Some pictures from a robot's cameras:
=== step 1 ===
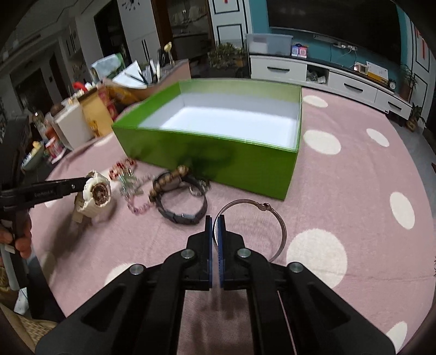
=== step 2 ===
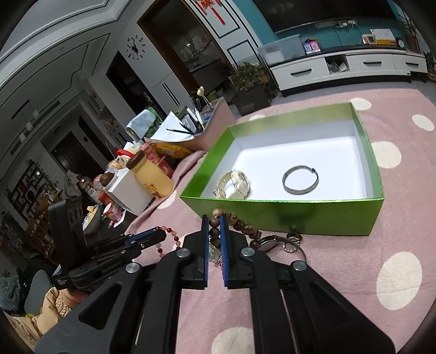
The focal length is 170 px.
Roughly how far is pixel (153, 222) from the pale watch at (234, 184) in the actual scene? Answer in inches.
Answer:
9.6
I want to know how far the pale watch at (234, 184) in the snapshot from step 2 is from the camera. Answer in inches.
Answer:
10.9
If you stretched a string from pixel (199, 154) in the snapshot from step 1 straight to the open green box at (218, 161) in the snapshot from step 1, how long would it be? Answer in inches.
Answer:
0.9
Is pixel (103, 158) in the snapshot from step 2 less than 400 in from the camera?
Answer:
Yes
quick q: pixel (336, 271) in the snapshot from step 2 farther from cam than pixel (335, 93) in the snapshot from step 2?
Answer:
No
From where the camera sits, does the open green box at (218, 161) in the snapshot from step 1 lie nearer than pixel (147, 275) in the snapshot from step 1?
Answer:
No
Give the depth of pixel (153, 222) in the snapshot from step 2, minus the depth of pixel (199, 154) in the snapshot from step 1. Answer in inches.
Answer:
8.0
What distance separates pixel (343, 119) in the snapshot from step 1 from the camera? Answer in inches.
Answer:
11.5
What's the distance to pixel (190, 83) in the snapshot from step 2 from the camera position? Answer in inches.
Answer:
97.4
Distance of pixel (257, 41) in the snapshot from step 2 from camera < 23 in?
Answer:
No
